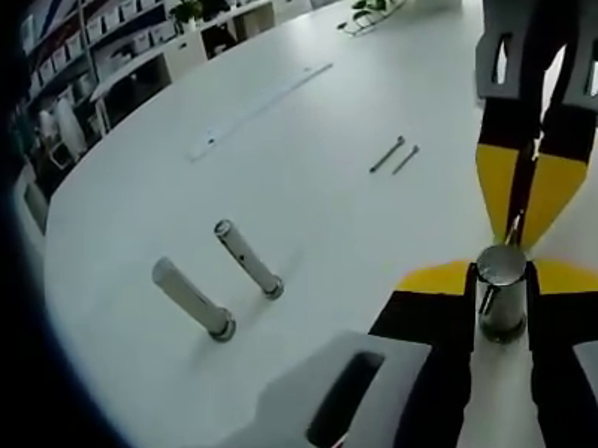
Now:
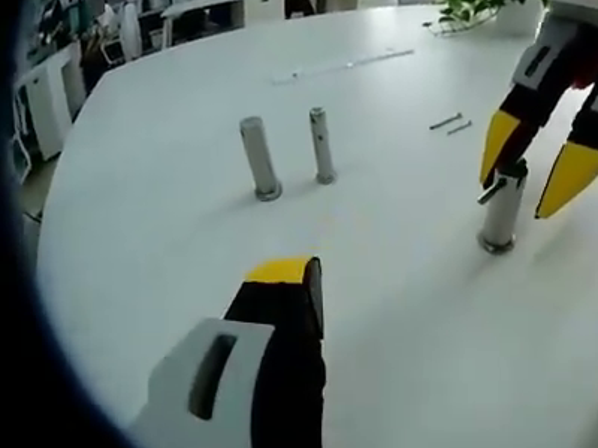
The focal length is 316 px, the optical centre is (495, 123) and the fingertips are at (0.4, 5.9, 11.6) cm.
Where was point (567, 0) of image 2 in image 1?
out of view
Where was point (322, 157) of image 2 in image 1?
[255, 273]
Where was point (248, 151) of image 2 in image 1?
[175, 298]
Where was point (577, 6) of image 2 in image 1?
out of view
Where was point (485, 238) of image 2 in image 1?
[489, 328]
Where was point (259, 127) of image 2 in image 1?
[172, 269]
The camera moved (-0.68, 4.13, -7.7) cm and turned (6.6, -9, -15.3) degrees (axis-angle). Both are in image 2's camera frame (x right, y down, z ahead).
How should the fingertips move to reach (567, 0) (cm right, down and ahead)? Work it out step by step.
Same point in image 1: out of view, so can't triangulate
Depth by eye ~ 18.5 cm
Right of the camera ~ 4.5 cm
Down from the camera ~ -7.7 cm
Offset = (right, down, depth) - fingertips = (4.5, -7.7, 18.5) - (0.4, 5.9, 11.6) = (4.1, -13.6, 6.9) cm
Would the fingertips close on that exact spot? no
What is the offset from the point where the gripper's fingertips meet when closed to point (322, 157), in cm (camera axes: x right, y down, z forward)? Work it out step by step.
Same point in image 1: (255, 273)
Lens distortion: too large to triangulate
Depth by eye ~ 22.4 cm
Right of the camera ~ -13.9 cm
Down from the camera ~ 2.7 cm
Offset = (right, down, depth) - fingertips = (-13.9, 2.7, 22.4) - (0.4, 5.9, 11.6) = (-14.3, -3.2, 10.8) cm
Would the fingertips close on that exact spot? no
